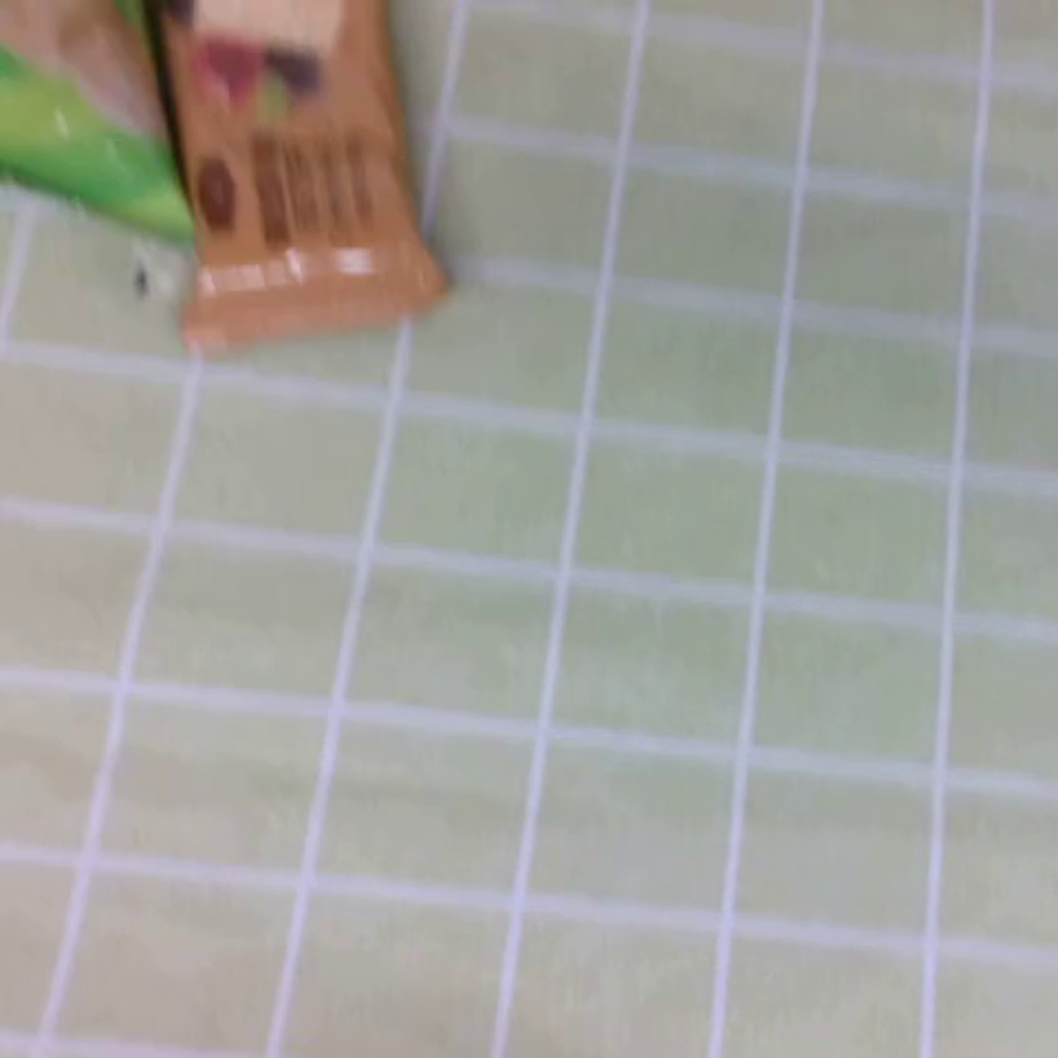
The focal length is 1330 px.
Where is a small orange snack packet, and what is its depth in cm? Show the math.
Location: (292, 133)
Edges: (186, 175), (406, 155)
Size in pixels = √((406 - 186)² + (175 - 155)²) = 221 px
Physical size ≈ 5.2 cm
Depth = focal length × physical size / size in pixels = 1330 × 5.2 / 221 = 31.3 cm
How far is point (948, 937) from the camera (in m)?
0.313
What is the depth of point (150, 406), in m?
0.324
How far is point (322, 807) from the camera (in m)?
0.305
